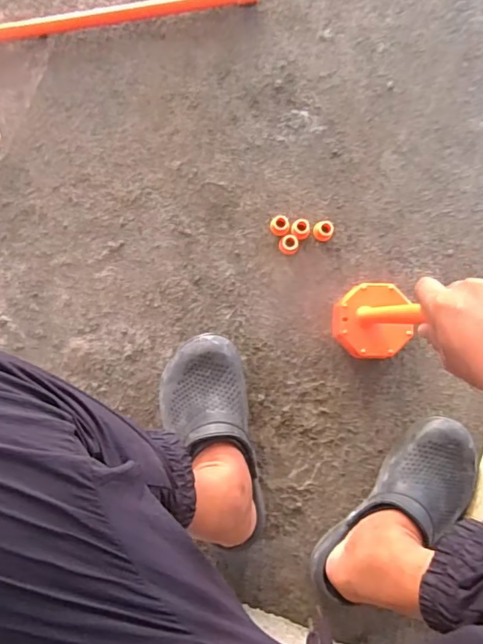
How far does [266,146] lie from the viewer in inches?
28.94

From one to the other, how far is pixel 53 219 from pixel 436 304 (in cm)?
56.3

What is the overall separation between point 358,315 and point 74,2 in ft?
2.018

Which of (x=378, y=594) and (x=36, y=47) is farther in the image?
(x=36, y=47)

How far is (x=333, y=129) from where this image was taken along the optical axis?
2.420ft

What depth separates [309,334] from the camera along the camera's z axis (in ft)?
2.364

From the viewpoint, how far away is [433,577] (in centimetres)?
50.6

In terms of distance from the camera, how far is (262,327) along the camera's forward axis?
72.3 cm

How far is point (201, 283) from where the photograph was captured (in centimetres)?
72.7

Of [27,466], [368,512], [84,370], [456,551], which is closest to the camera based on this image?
[27,466]

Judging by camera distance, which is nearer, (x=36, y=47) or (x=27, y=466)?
(x=27, y=466)

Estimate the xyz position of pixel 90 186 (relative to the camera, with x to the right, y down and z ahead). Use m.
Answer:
(-0.220, -0.196, 0.738)

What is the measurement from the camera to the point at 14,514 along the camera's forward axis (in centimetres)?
26.4

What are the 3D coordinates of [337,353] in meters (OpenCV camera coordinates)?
(0.138, 0.045, 0.720)

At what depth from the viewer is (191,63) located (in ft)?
2.434

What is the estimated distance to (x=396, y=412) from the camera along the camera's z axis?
71.5 centimetres

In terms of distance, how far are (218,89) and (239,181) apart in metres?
0.137

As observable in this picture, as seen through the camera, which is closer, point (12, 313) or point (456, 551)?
point (456, 551)

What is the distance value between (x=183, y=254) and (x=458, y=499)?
49.9cm

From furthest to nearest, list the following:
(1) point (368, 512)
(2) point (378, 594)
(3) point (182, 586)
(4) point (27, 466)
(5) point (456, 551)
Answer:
(1) point (368, 512) > (2) point (378, 594) > (5) point (456, 551) > (3) point (182, 586) > (4) point (27, 466)

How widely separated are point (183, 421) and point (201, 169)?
36.0 centimetres

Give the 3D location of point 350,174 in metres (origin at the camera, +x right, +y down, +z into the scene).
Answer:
(0.157, -0.211, 0.735)

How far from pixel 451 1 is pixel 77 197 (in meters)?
0.603
